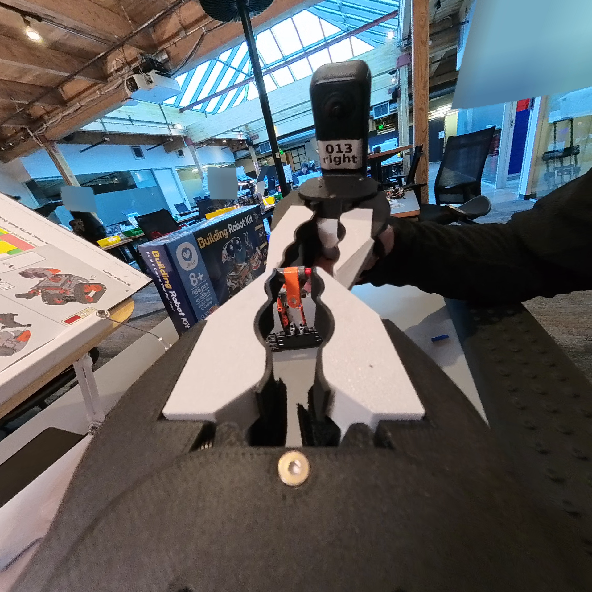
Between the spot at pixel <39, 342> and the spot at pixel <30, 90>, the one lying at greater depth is the spot at pixel <30, 90>.
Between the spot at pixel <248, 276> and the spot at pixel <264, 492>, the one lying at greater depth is the spot at pixel <248, 276>.
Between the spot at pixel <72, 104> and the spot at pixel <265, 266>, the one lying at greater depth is the spot at pixel <72, 104>.
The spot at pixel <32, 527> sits 25.9 cm from the camera.
